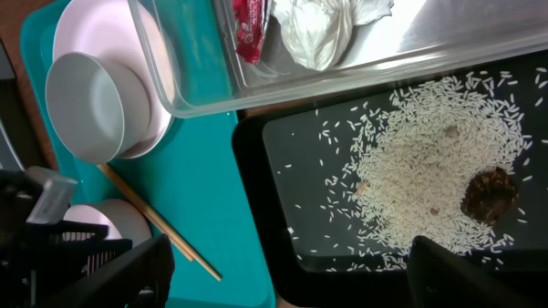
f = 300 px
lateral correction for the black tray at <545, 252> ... Right 20 cm.
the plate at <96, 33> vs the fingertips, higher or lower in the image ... Higher.
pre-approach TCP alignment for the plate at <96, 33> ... Left 23 cm, up 5 cm.
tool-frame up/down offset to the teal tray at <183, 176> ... Down 11 cm.
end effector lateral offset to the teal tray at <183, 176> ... Left 13 cm.
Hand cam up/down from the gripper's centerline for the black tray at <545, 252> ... Down.
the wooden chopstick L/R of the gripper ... Left.
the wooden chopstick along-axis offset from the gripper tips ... 21 cm.
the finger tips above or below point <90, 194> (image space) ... Below.
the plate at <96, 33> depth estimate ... 34 cm.
